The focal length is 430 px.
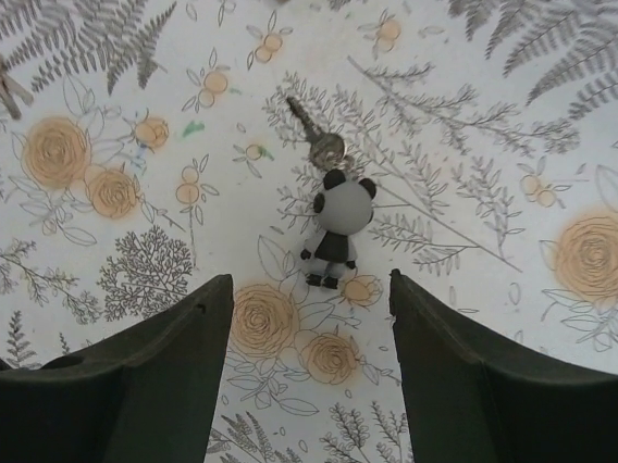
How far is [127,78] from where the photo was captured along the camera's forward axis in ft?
0.764

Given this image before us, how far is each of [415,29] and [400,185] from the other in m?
0.080

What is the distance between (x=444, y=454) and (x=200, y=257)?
16.8cm

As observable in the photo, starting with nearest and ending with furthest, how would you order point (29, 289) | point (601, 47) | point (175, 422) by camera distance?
point (175, 422), point (601, 47), point (29, 289)

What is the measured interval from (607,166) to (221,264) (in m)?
0.200

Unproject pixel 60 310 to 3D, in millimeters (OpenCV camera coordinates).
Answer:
(-138, 44, 238)

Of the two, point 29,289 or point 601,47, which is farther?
point 29,289

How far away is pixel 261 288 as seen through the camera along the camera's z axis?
0.737ft

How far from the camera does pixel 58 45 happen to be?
0.238 m

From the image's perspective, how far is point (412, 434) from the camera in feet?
0.382

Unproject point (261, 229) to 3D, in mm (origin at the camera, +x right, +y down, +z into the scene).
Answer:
(-25, -1, 225)

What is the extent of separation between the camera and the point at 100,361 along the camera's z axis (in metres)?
0.076

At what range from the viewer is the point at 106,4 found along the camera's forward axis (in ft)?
0.769

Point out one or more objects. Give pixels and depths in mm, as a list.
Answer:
- key (312, 139): 221 mm
- small panda charm (340, 226): 201 mm

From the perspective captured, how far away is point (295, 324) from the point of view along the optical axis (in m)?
0.223

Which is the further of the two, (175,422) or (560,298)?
(560,298)

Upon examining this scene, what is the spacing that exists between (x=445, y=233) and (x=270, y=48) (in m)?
0.132

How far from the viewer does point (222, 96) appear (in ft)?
0.744
